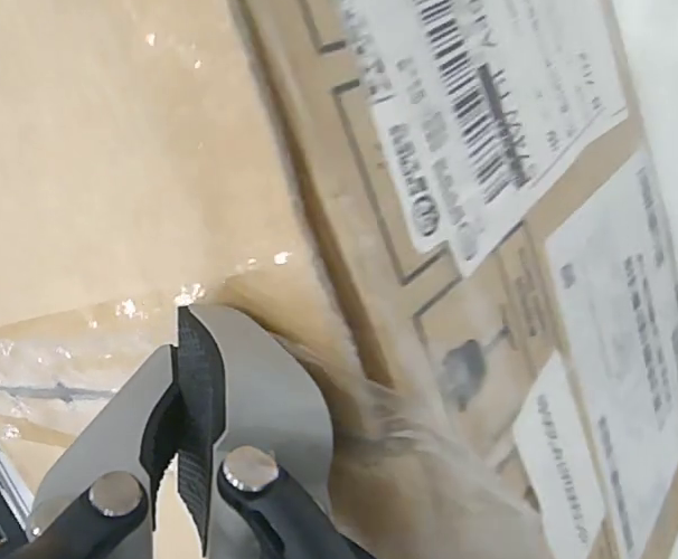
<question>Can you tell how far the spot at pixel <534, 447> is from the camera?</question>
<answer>12.5 cm</answer>
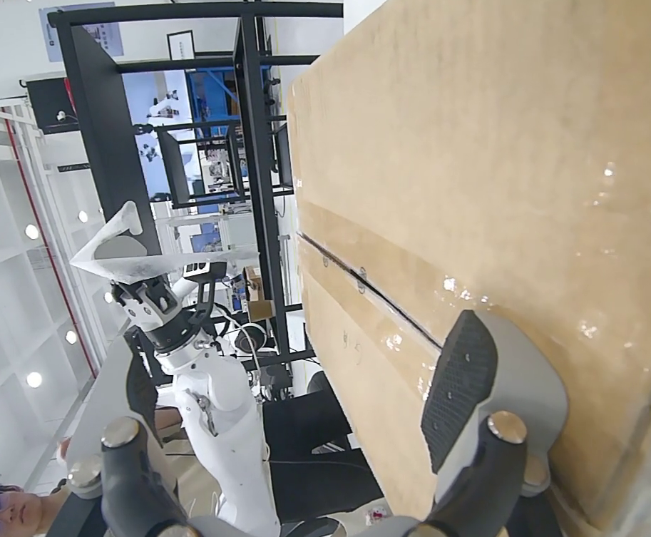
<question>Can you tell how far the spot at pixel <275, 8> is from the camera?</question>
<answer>70.2 cm</answer>
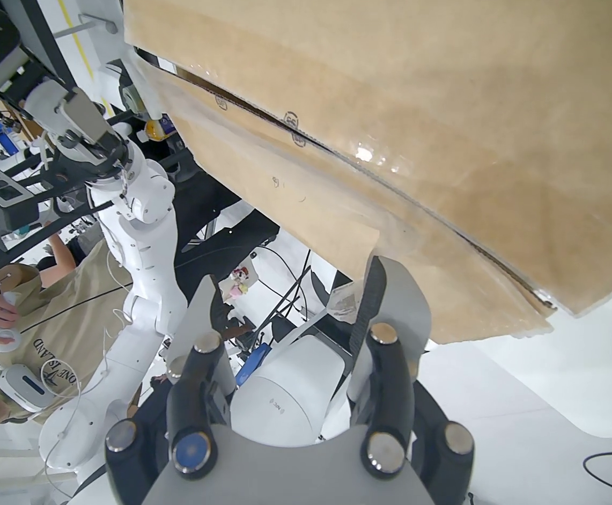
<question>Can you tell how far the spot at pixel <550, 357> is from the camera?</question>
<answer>32.9 cm</answer>
